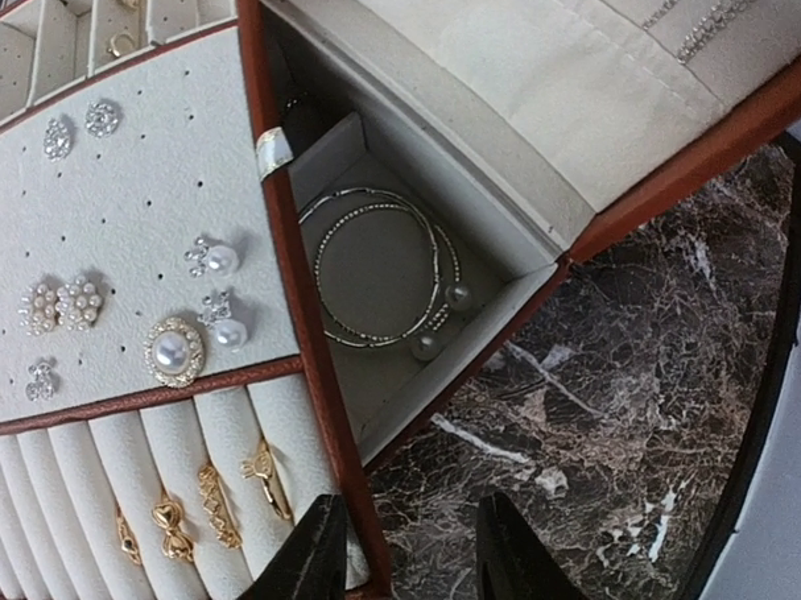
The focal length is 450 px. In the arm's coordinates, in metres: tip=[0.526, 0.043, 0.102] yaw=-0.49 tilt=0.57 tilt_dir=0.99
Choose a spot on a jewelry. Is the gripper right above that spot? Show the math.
Jewelry: at (209, 478)
Spot straight below the gripper: (400, 435)
Error right in the picture ~ -0.047 m
Error up in the picture ~ 0.007 m (measured parallel to the ground, though from here the point appears below the landing spot)
Picture right, in the arm's axes = (cos(yaw), sin(yaw)) = (cos(-0.49), sin(-0.49)) = (0.882, -0.471)
Picture up, in the arm's axes = (-sin(yaw), cos(yaw)) = (0.471, 0.882)
Move = error right * picture right + error up * picture up = -0.047 * (0.882, -0.471) + 0.007 * (0.471, 0.882) = (-0.038, 0.028) m
Goal = tip + move = (0.526, 0.043) + (-0.038, 0.028) = (0.488, 0.071) m
Length of the move = sqrt((-0.038)**2 + 0.028**2) = 0.047 m
Lined up (within 0.02 m)? 0.047 >= 0.02, so no
